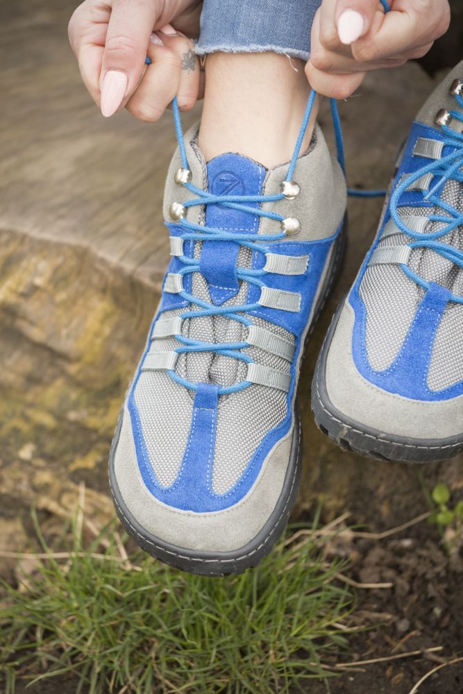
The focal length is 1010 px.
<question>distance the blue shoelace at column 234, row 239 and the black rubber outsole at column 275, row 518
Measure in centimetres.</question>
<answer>Close to 14.8 centimetres.</answer>
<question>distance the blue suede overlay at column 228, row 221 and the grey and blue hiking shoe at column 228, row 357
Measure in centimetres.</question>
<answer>Close to 7.3 centimetres.</answer>
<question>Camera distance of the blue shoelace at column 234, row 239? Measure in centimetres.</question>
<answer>Approximately 53.6 centimetres.</answer>
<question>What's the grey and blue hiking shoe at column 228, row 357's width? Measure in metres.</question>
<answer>Best guess: 0.081 metres.</answer>
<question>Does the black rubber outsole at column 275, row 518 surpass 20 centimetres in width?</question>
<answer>No.</answer>
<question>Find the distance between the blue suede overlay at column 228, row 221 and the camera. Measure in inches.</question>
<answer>21.3 inches or so.</answer>
